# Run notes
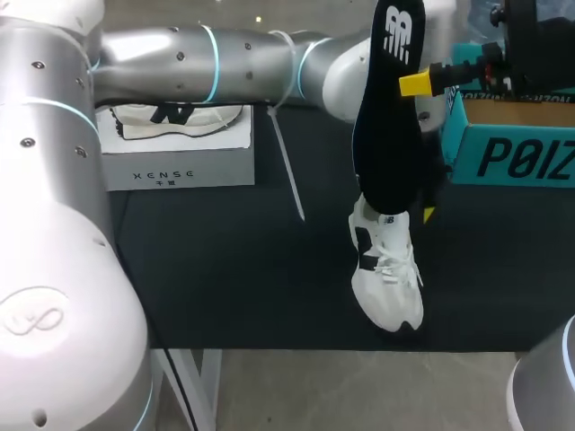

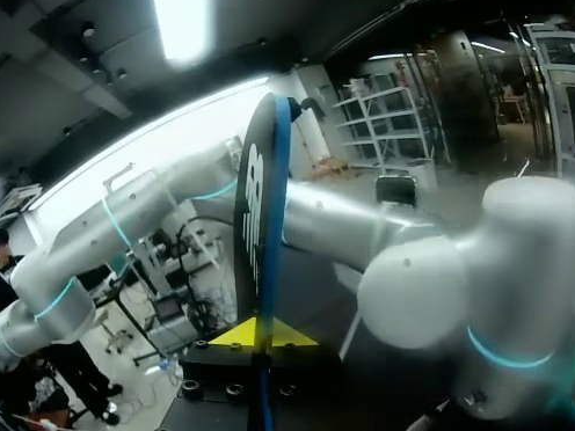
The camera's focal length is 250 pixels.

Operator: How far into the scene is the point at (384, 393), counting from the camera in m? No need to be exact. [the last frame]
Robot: 0.4 meters
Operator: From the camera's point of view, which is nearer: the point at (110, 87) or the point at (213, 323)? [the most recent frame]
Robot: the point at (213, 323)
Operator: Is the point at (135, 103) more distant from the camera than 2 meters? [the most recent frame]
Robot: yes
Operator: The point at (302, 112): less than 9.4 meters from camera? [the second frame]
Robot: yes
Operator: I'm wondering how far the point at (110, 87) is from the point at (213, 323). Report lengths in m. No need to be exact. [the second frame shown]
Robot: 3.6 meters
